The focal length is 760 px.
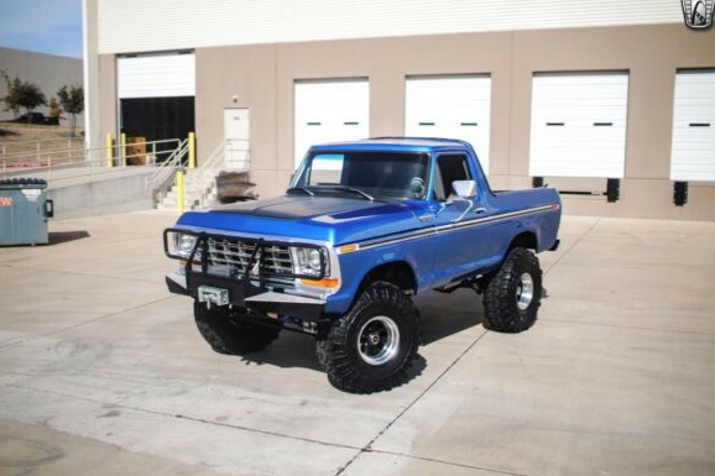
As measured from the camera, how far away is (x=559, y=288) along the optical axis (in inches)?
431

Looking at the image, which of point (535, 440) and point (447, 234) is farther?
point (447, 234)

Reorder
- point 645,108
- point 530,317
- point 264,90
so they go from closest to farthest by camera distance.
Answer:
point 530,317, point 645,108, point 264,90

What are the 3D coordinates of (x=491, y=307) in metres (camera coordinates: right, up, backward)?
(1.43, -0.74, -8.12)

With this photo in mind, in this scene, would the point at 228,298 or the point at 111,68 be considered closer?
the point at 228,298

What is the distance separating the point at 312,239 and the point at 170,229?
5.57 feet

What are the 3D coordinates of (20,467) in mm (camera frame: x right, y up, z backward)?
(-2144, -1464, -4793)

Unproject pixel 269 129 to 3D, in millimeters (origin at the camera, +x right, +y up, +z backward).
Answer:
(-2955, 3635, -25393)

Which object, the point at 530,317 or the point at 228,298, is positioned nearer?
the point at 228,298

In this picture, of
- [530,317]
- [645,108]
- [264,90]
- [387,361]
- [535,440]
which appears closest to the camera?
[535,440]

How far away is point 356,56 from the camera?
78.9 feet

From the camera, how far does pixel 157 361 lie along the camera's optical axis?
282 inches

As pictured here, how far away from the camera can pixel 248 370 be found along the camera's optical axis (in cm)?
692

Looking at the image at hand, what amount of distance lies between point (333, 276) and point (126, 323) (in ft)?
12.4

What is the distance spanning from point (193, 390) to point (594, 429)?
3186mm

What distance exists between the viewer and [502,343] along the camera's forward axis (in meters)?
7.92

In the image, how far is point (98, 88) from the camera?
28648mm

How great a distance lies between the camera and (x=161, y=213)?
22054 mm

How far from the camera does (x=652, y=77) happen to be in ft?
68.5

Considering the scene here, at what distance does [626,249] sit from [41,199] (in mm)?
11496

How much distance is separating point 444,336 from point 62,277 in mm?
6379

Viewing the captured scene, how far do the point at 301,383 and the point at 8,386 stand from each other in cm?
248

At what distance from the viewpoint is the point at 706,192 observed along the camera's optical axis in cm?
2062
